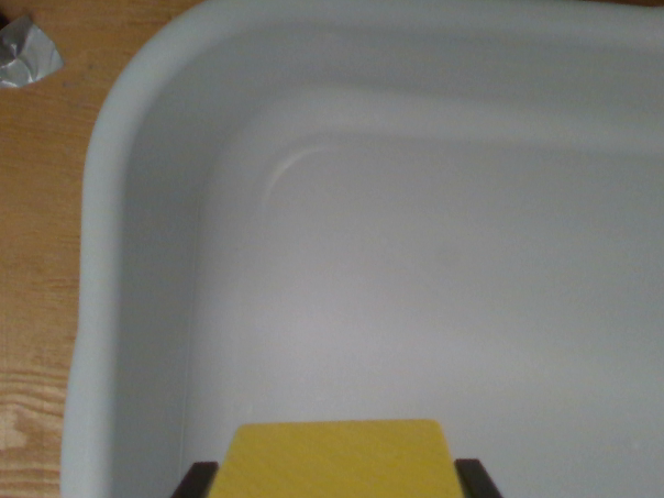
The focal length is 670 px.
1. Find the depth of pixel (378, 143). (in m)
about 0.390 m
2. Distance between pixel (47, 322) and pixel (174, 446) please
(in m)
about 0.113 m
3. Tell me how far into the scene pixel (317, 12) sits, measured from the camera. (in m)
about 0.274 m
4. At what distance from the camera does pixel (47, 322) appear in m?
about 0.417 m
5. how far pixel (417, 196) from pixel (378, 143)
(in m)
about 0.038 m
6. From where this photo was taken, how far away is pixel (461, 427) in m?
about 0.412 m
